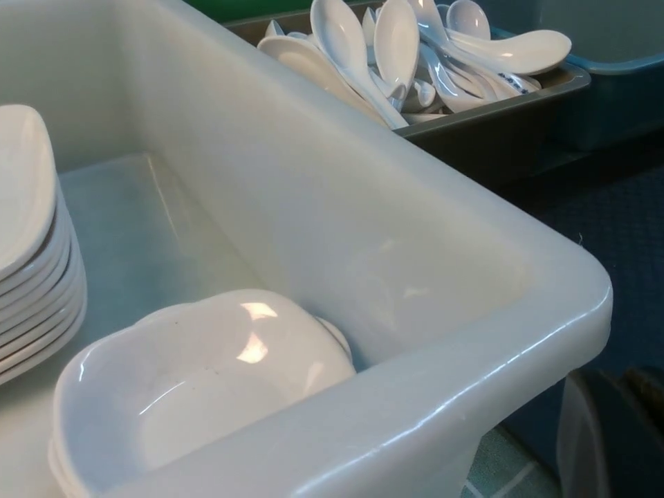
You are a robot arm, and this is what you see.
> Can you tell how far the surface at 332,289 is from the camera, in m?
Estimated at 0.320 m.
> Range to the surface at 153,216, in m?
Roughly 0.499 m from the viewpoint.
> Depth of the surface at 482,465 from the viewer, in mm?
Maybe 293 mm.
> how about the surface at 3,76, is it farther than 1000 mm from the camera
no
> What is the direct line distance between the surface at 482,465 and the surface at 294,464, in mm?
My estimate is 187 mm.
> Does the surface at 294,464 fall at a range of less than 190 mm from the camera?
yes
